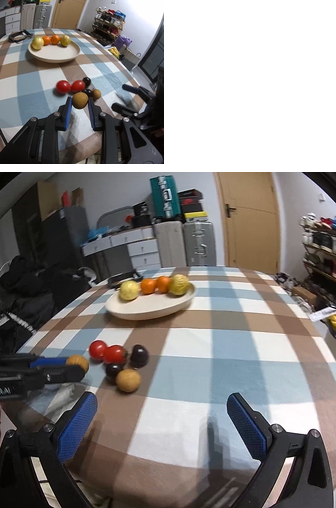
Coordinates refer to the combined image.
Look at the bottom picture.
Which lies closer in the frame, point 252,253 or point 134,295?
point 134,295

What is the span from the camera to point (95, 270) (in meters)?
1.975

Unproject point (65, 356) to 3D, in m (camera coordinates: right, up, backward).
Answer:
(-0.178, -0.026, -0.236)

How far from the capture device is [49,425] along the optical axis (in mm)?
60

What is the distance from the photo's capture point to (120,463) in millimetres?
102

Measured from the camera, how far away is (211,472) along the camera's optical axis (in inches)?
3.53

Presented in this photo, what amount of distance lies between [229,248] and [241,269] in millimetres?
1792

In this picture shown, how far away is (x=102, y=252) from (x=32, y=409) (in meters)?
2.481

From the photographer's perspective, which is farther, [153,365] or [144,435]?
[153,365]

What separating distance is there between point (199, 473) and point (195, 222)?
6.176 ft

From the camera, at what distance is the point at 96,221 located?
1.691 m

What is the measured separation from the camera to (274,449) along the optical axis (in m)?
0.046

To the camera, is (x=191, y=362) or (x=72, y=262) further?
(x=72, y=262)

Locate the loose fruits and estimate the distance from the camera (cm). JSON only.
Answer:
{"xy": [128, 380], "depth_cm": 15.5}

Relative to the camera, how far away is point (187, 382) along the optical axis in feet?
0.553

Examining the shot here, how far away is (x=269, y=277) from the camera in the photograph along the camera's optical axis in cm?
45.8

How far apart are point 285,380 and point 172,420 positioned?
0.139 m

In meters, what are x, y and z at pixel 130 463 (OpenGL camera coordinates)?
(-0.031, -0.105, -0.102)
